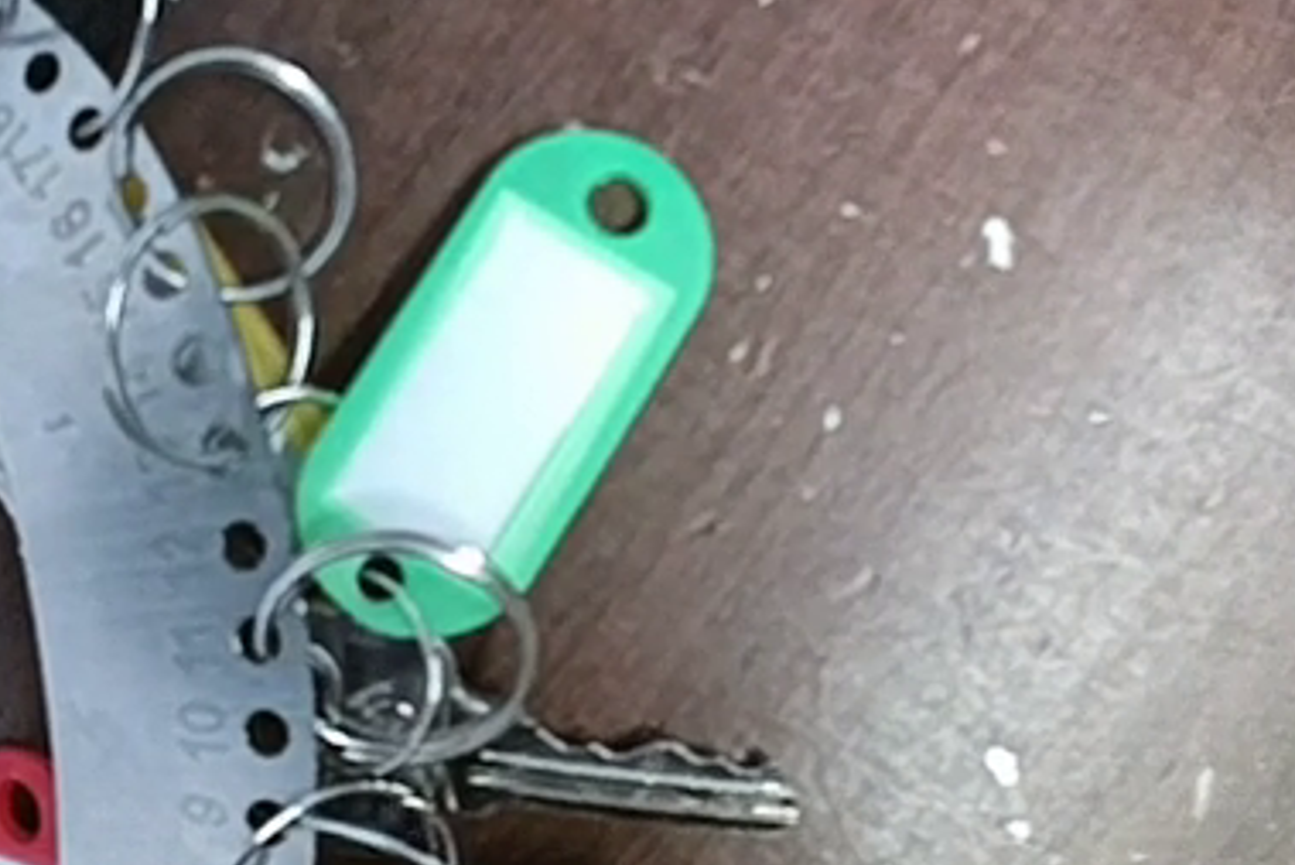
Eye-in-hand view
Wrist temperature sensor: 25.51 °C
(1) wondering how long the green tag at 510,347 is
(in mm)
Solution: 40 mm
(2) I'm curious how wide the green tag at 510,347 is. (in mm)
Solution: 23 mm
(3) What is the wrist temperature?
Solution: 25.51 °C
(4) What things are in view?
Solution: A green tag, a key, several metal rings, a numbered metal plate with holes, and parts of red and yellow objects are on a brown surface.
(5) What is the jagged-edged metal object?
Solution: A key
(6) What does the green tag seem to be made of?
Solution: Plastic
